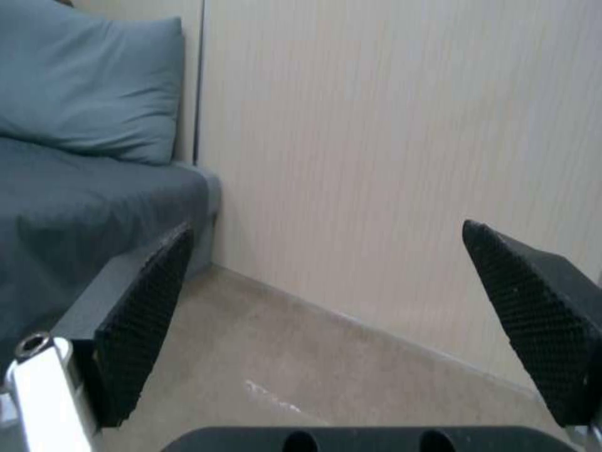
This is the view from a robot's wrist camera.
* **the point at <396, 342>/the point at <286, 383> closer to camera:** The point at <286, 383>
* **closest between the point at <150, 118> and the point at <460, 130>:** The point at <460, 130>
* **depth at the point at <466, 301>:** 99.2 centimetres
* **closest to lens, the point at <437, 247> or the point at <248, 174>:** The point at <437, 247>
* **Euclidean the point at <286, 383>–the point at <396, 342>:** 45.3 centimetres
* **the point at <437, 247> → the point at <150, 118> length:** 103.0 centimetres
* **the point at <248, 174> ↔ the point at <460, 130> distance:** 72.7 centimetres
